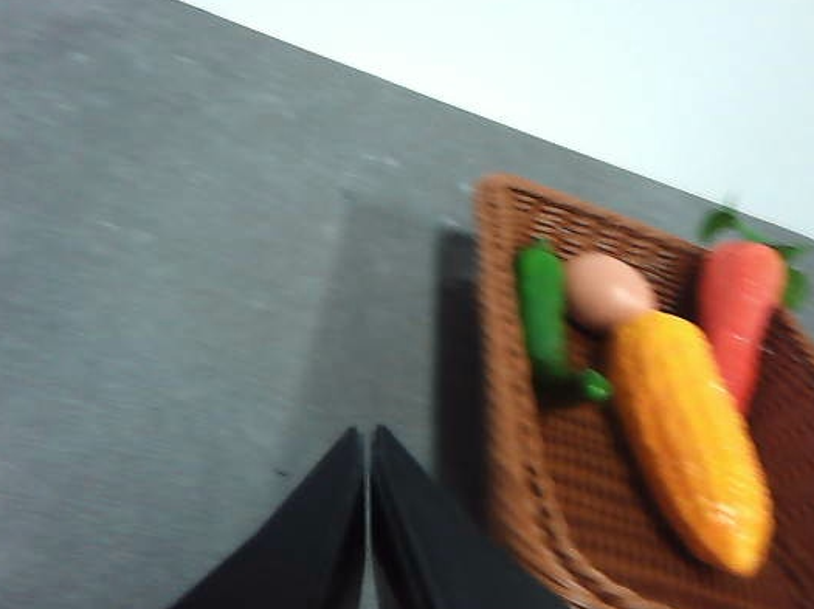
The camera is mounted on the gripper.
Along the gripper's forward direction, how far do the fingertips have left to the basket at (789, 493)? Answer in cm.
I'd say 16.5 centimetres.
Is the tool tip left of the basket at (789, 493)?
Yes.
